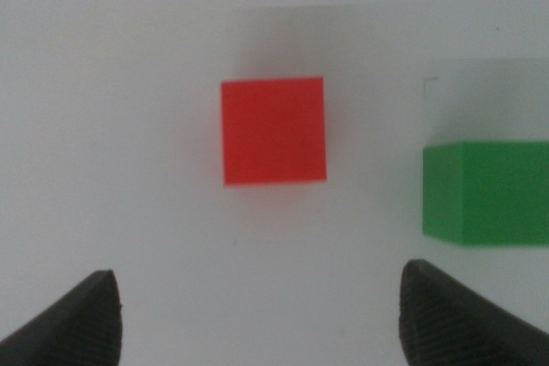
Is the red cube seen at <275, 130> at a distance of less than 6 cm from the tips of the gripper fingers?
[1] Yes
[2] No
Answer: 2
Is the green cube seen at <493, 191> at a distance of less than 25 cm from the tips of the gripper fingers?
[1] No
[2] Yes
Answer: 2
